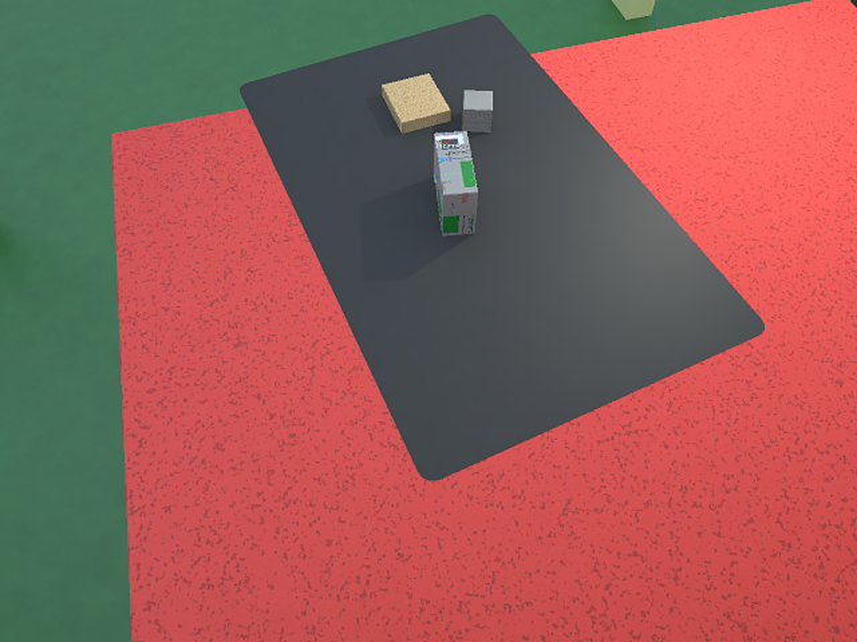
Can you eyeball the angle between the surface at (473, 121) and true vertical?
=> 0 deg.
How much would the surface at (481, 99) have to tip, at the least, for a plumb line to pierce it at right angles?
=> 0 deg.
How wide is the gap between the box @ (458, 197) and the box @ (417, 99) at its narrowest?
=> 0.091 metres.
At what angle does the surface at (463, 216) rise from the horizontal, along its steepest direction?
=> 90 deg.
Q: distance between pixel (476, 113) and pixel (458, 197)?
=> 0.191 metres.
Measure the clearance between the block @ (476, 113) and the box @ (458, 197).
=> 0.081 metres.
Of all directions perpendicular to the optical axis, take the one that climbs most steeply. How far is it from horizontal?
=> 33 deg.
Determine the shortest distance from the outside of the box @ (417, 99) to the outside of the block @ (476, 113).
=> 0.017 metres.
